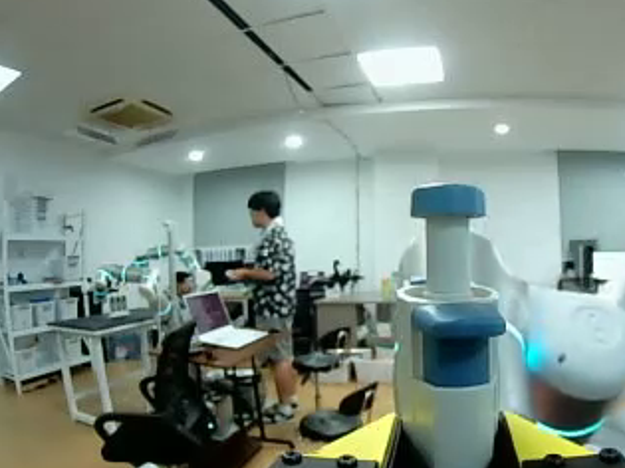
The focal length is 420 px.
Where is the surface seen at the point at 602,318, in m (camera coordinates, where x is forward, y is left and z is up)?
(0.273, -0.227, -0.068)

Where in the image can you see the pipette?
(447,340)

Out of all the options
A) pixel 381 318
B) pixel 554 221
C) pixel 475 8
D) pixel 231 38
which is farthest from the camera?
pixel 554 221

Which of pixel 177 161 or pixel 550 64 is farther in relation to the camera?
pixel 177 161

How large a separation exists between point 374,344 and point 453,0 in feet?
9.895

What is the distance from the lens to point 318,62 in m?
3.054

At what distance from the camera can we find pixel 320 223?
221.67 inches

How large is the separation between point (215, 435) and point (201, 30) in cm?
253.7

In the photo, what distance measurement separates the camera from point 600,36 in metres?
2.131

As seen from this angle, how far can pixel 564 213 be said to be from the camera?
4.579 m

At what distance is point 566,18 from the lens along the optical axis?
2.047 m

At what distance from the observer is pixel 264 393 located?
10.178 ft

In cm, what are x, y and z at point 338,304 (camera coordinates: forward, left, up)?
(394.9, -23.5, -66.1)

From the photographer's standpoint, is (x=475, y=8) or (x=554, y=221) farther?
(x=554, y=221)

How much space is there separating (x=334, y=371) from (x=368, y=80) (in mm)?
2582

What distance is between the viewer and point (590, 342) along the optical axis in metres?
0.265

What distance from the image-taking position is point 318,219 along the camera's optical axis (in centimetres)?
564.3

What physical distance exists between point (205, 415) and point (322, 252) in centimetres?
393.7
